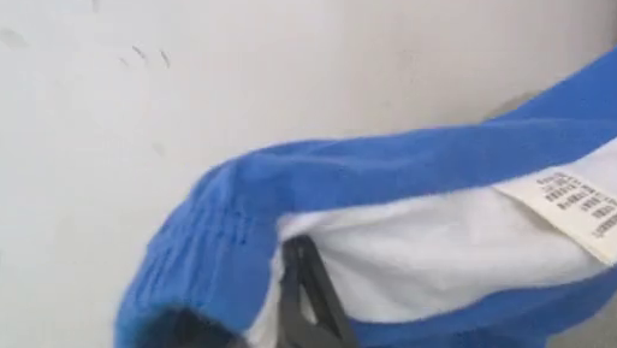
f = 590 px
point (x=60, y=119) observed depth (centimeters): 38.6
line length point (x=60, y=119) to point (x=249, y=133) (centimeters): 16.6
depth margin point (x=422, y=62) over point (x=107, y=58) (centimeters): 23.9
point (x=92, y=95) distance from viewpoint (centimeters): 39.5
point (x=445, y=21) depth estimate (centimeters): 62.7
